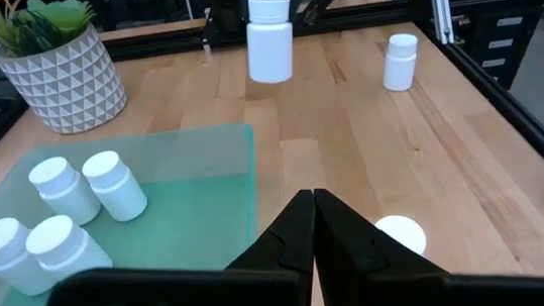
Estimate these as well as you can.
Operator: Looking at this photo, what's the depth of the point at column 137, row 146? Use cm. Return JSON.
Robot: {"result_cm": 35.2}
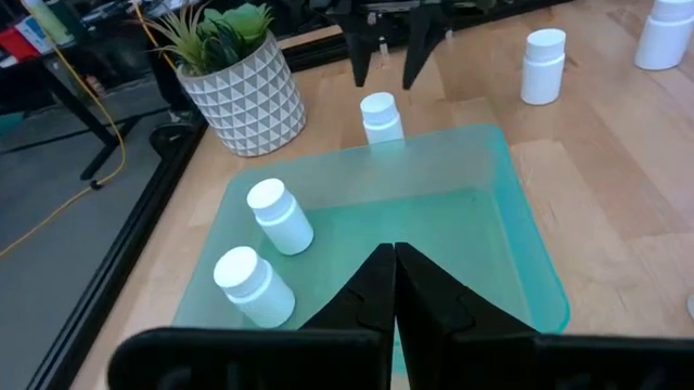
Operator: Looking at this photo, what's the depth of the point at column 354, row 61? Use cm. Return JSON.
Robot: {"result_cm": 38.3}
